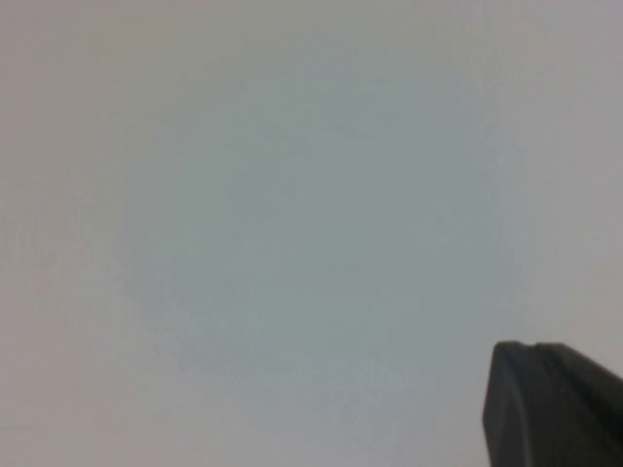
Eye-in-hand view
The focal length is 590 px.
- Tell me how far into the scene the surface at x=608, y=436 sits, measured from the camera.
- 8.5 cm
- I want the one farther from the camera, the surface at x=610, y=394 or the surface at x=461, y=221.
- the surface at x=461, y=221
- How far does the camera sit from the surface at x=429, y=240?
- 33.9 cm
